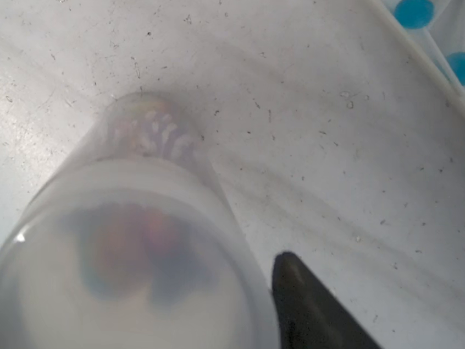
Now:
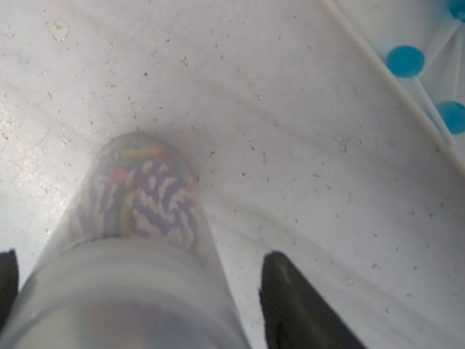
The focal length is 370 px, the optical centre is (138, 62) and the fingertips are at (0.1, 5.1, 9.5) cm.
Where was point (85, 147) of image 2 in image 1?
[89, 108]
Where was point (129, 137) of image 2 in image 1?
[133, 97]
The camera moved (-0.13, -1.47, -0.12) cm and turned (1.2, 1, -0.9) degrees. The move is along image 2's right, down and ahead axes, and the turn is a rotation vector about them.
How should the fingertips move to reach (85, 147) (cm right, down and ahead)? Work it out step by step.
Same point in image 1: (89, 108)
Lens distortion: small, but non-square pixels can throw off triangulation
Depth by eye ≈ 18.4 cm
Right of the camera ≈ -2.6 cm
Down from the camera ≈ 4.0 cm
From the fingertips = (right, down, depth) - fingertips = (-2.6, 4.0, 18.4) - (0.1, 5.1, 9.5) = (-2.7, -1.1, 8.9) cm
If I closed now, would that point be between the fingertips? no
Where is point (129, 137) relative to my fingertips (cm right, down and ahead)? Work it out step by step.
Same point in image 1: (133, 97)
Lens distortion: small
With the camera's turn undone = (133, 97) rotated by (-1.2, -1, 0.9) degrees = (126, 105)
Parallax in y = 105 - 137 = -32 px
Pixels from centre = 105 - 62 = 43 px
Depth = (focal length * move down - pixels from centre * move ahead) / parallax = (370 * (-1.47) - 43 * (-0.12)) / (-32) = (-543.9 - (-5.16)) / (-32) = -538.74 / (-32) = 16.8 cm
Right of the camera ≈ -0.4 cm
Down from the camera ≈ 3.2 cm
From the fingertips = (right, down, depth) - fingertips = (-0.4, 3.2, 16.8) - (0.1, 5.1, 9.5) = (-0.5, -1.9, 7.3) cm
If I closed now, would that point be between the fingertips? no
